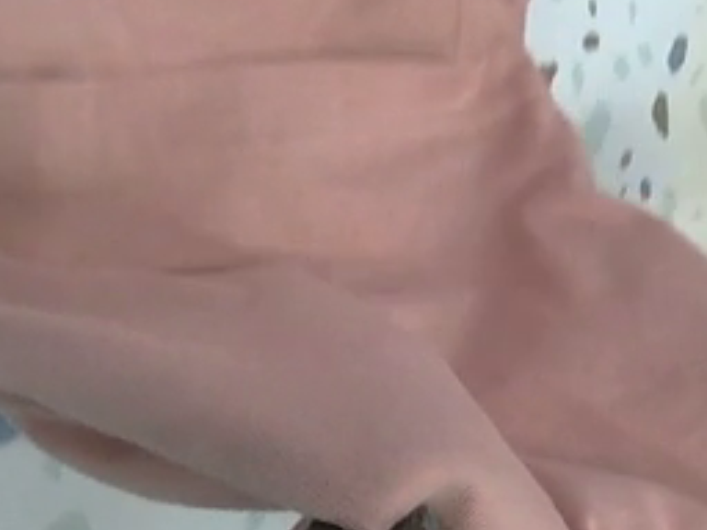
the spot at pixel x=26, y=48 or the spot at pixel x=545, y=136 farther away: spot at pixel x=545, y=136
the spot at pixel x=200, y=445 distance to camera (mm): 169
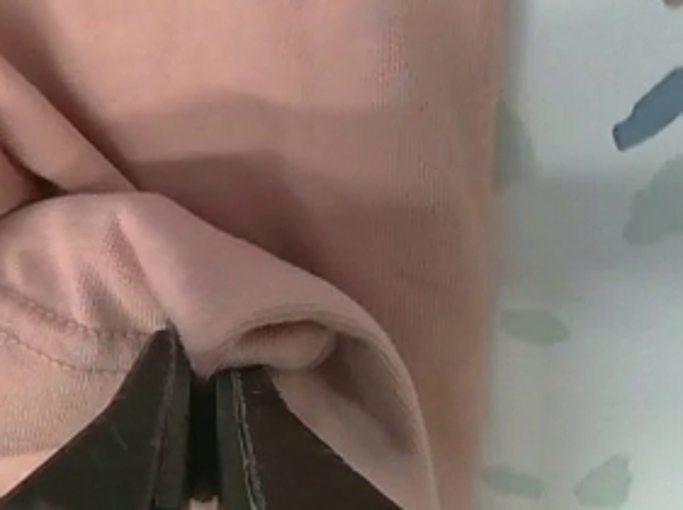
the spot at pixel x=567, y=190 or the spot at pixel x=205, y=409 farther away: spot at pixel x=567, y=190
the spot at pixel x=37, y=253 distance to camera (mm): 154
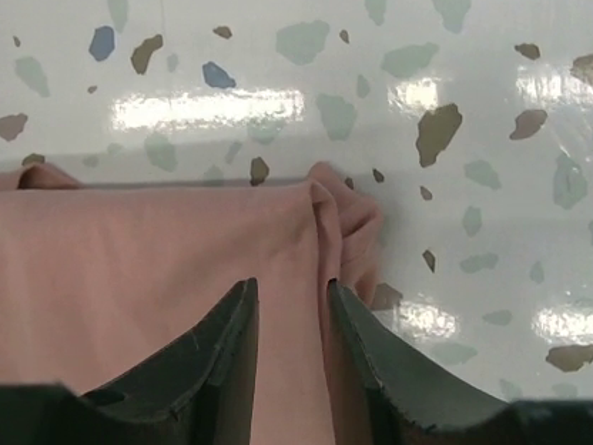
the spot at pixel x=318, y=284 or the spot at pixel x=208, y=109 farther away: spot at pixel x=208, y=109
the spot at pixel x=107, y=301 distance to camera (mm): 214
